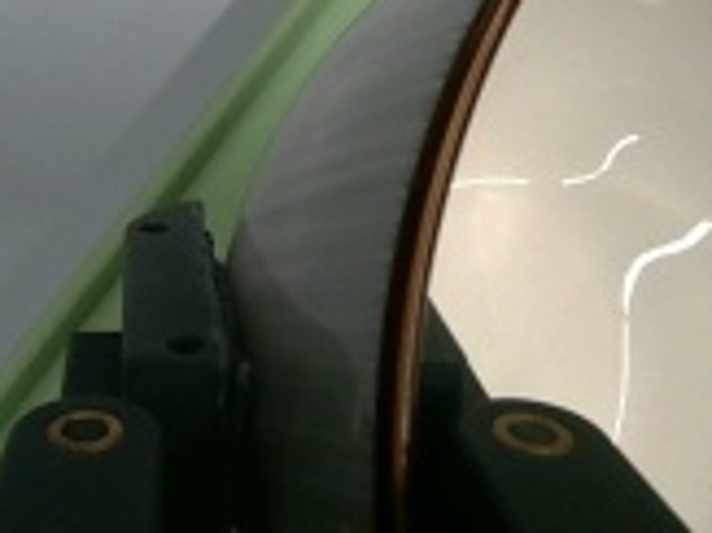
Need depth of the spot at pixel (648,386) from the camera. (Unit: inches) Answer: 7.7
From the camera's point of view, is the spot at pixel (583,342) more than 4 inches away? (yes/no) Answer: yes
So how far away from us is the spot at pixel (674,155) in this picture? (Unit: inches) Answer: 7.3
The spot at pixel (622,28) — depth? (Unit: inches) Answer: 6.6
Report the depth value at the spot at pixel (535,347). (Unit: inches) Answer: 7.4
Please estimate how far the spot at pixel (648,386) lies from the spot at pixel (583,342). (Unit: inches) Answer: 0.6
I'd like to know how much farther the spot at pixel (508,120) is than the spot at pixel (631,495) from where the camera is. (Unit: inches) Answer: 4.2
